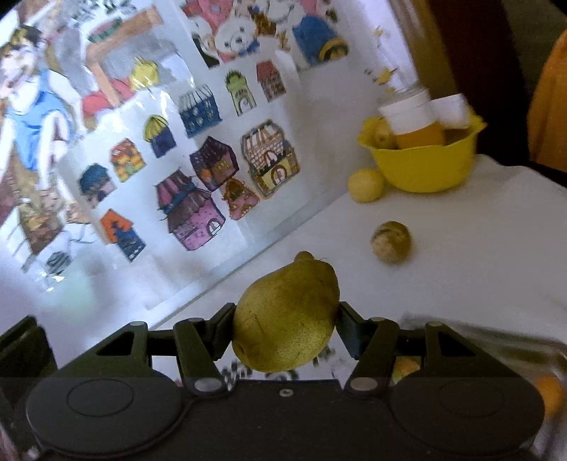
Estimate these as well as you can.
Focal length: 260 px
**If I'm looking through this camera, how far away is the pear near (287,312)? In m, please.**
Around 0.11 metres.

**Depth to the spot at (328,42), please. In m, please.**
The spot at (328,42) sits about 0.34 metres away.

**distance from camera to the spot at (202,309)? In m, please.**
0.38 metres from the camera.

